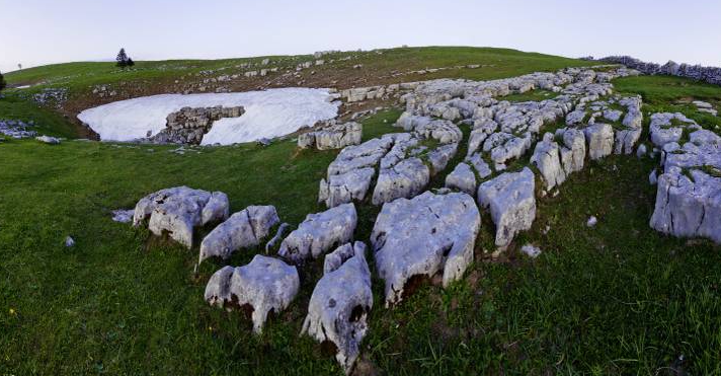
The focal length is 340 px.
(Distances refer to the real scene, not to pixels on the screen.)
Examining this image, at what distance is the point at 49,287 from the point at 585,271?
23.0 m

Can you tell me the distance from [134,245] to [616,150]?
89.7 feet

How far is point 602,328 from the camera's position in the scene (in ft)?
38.0

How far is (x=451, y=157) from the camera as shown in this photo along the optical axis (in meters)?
21.9

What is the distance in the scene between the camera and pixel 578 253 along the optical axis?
1457 centimetres

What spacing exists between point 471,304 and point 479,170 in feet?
26.3

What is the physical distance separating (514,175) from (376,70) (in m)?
65.3

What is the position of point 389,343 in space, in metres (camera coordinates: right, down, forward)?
(1.01, 5.41, 11.85)

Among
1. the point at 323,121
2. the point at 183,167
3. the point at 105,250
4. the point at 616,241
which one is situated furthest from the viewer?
the point at 323,121

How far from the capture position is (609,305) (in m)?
12.1

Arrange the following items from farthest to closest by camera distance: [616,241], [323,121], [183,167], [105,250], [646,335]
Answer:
1. [323,121]
2. [183,167]
3. [105,250]
4. [616,241]
5. [646,335]

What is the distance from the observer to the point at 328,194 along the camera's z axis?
2002cm

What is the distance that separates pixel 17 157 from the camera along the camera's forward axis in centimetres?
3086

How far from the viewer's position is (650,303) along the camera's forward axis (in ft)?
38.6

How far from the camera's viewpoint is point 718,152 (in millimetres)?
16058

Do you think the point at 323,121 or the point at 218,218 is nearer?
the point at 218,218

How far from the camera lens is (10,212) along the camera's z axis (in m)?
20.0

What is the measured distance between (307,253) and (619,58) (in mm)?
80194

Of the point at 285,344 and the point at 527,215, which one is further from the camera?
the point at 527,215

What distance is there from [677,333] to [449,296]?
7063 mm

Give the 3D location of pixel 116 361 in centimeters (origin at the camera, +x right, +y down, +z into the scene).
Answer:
(-855, 608, 1193)

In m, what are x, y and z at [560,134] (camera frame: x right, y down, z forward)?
(12.08, -3.24, 20.54)
